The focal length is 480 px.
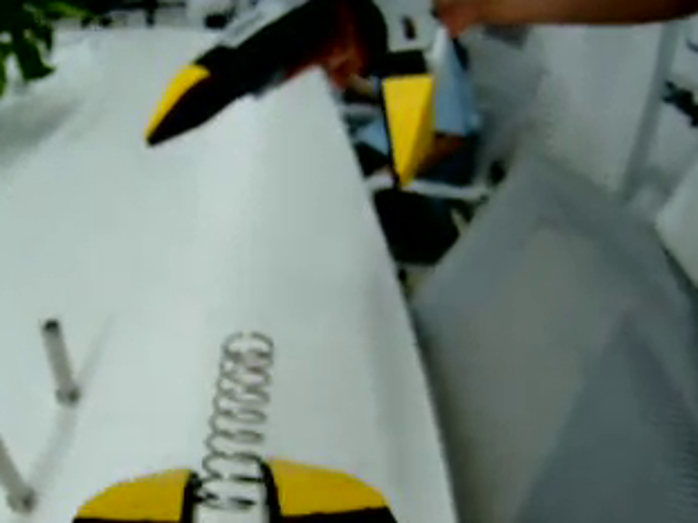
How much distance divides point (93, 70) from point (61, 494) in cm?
96.9

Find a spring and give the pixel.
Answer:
[241,405]

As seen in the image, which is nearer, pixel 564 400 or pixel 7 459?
pixel 7 459

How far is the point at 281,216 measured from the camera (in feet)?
1.543

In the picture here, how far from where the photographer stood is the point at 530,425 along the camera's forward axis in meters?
0.267

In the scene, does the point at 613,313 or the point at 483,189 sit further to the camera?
the point at 483,189

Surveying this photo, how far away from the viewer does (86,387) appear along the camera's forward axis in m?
0.251

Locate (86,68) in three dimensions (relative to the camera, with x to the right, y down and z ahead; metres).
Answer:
(-0.573, -0.446, 0.895)

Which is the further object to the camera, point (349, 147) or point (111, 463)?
point (349, 147)

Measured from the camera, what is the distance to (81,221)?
0.394 metres

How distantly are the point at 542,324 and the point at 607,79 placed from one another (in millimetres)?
2185

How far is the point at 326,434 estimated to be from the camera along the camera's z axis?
0.884 ft

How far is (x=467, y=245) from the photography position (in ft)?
1.193

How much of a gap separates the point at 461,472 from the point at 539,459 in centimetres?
5.7

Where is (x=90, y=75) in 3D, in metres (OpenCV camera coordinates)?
(-0.530, -0.404, 0.849)

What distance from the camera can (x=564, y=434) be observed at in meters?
0.248

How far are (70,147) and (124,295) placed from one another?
32.9 centimetres

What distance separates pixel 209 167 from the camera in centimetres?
54.0
